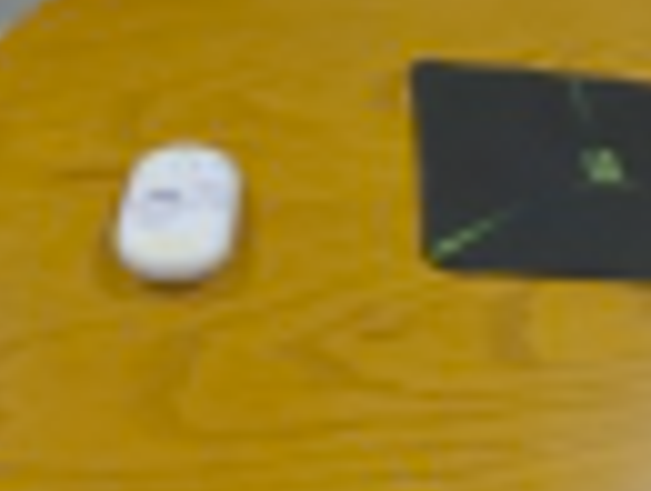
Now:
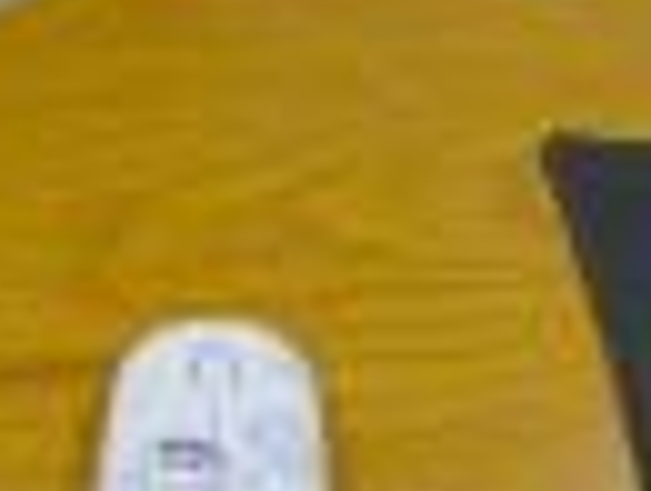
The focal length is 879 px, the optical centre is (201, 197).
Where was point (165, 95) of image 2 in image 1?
[178, 37]
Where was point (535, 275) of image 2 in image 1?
[385, 137]
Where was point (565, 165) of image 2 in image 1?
[424, 80]
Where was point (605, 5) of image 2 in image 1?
out of view
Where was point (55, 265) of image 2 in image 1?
[108, 127]
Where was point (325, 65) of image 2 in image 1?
[281, 19]
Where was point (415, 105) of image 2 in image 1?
[335, 43]
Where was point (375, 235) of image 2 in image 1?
[292, 114]
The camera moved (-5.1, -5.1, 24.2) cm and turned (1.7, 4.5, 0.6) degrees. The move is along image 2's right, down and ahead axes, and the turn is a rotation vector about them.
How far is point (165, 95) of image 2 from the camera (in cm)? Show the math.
In image 1: (178, 37)
Lens distortion: small
Corrected for the turn = (178, 37) rotated by (-1.7, -4.5, -0.6) degrees = (107, 64)
Disparity in x = 107 - 165 = -58 px
Pixels from centre = 107 - 201 = -94 px
Depth = (focal length * move right - pixels from centre * move ahead) / disparity = (879 * (-5.1) - (-94) * 24.2) / (-58) = (-4482.9 - (-2274.8)) / (-58) = -2208.1 / (-58) = 38.1 cm
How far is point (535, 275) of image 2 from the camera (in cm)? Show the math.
In image 1: (385, 137)
Lens distortion: too large to triangulate
Depth by eye ~ 30.6 cm
